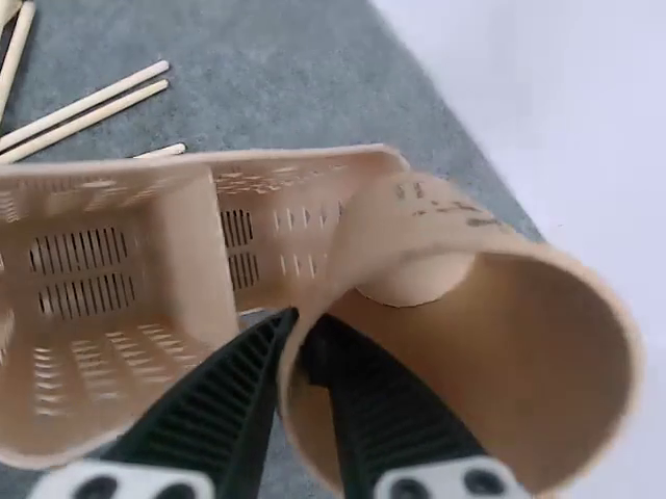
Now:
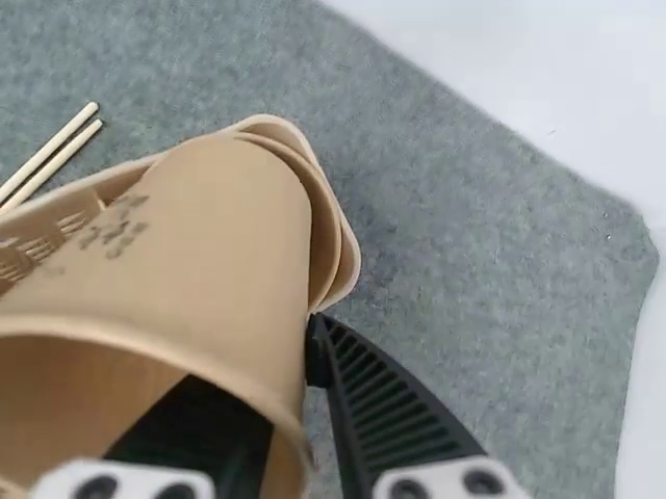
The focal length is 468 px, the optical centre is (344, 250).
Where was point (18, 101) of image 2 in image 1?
[92, 33]
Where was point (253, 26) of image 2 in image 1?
[334, 40]
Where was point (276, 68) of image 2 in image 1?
[343, 86]
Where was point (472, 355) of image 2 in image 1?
hidden
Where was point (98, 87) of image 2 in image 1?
[174, 47]
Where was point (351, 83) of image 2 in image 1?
[404, 124]
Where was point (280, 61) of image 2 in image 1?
[348, 82]
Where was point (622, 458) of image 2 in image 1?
out of view
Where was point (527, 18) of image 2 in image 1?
[587, 123]
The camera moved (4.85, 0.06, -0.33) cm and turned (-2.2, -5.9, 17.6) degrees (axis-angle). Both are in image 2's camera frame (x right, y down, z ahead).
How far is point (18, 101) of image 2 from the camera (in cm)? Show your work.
Match in image 1: (92, 33)
Lens distortion: small
Corrected for the turn = (92, 33) rotated by (2.2, 5.9, -17.6) degrees = (94, 100)
Shift in x = 94 - 18 = 76 px
Pixels from centre = 94 - 344 = -250 px
Depth = (focal length * move right - pixels from centre * move ahead) / shift = (468 * 4.85 - (-250) * (-0.33)) / 76 = (2269.8 - 82.5) / 76 = 2187.3 / 76 = 28.8 cm
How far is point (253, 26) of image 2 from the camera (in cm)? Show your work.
Match in image 1: (334, 40)
Lens distortion: small
Corrected for the turn = (334, 40) rotated by (2.2, 5.9, -17.6) degrees = (315, 25)
Shift in x = 315 - 253 = 62 px
Pixels from centre = 315 - 344 = -29 px
Depth = (focal length * move right - pixels from centre * move ahead) / shift = (468 * 4.85 - (-29) * (-0.33)) / 62 = (2269.8 - 9.57) / 62 = 2260.23 / 62 = 36.5 cm
